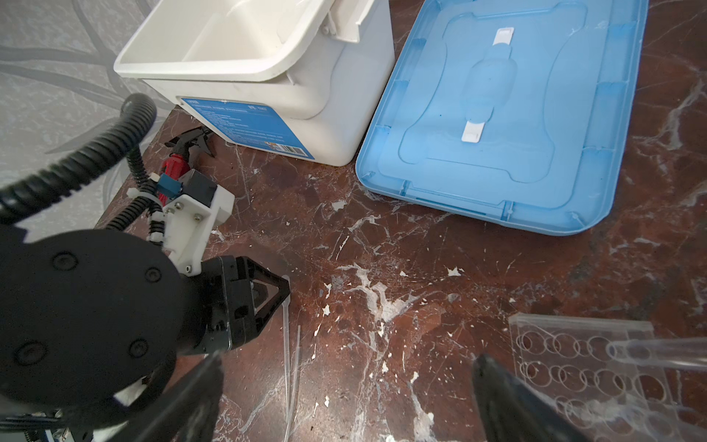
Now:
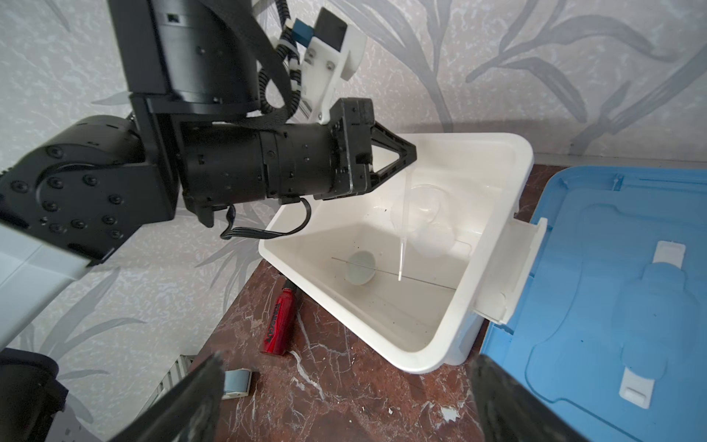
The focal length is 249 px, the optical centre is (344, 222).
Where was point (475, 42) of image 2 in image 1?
out of view
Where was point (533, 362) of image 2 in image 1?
[404, 142]
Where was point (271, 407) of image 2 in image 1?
hidden
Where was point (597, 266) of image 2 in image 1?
[455, 61]
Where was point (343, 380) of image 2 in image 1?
[242, 218]
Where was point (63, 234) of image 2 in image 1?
out of view
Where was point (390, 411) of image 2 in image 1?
[287, 223]
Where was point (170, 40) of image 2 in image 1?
out of view
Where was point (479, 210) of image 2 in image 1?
hidden
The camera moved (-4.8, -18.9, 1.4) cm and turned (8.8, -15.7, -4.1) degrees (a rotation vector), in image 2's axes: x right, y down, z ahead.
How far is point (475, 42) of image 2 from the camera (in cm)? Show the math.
In image 1: out of view, so can't triangulate
Estimated depth ≈ 35.5 cm
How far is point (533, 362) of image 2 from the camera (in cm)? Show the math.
In image 1: (404, 142)
Lens distortion: small, but non-square pixels can throw off triangulation
Estimated depth ≈ 28.3 cm
